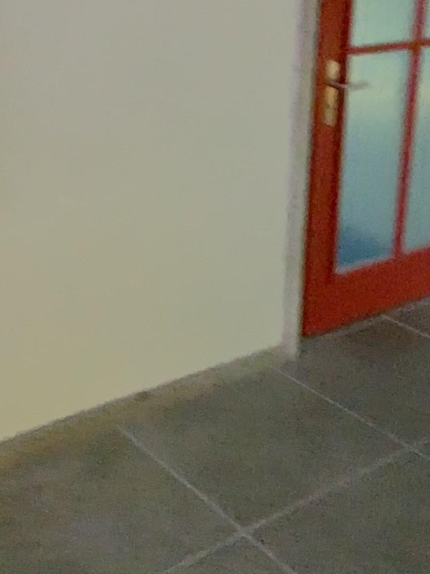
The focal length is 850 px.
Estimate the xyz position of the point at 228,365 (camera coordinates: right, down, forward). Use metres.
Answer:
(0.05, 0.28, 3.10)

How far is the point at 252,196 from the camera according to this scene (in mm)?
2938

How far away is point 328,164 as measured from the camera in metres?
3.20

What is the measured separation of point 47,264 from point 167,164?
50 cm

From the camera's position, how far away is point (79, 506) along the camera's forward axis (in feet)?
7.79

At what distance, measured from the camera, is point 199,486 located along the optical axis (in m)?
2.48

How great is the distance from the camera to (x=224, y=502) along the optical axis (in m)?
2.42

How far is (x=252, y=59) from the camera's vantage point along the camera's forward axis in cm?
274

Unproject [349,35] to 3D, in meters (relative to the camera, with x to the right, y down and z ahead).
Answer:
(0.63, -1.18, 3.95)

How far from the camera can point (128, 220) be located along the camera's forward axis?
2.63 meters

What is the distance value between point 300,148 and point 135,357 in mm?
971

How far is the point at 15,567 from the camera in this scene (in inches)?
84.4

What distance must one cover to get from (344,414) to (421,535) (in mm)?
611

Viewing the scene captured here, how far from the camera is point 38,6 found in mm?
2196

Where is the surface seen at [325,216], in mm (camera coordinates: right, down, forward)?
(421, -270, 3271)

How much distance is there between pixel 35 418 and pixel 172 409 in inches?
18.3
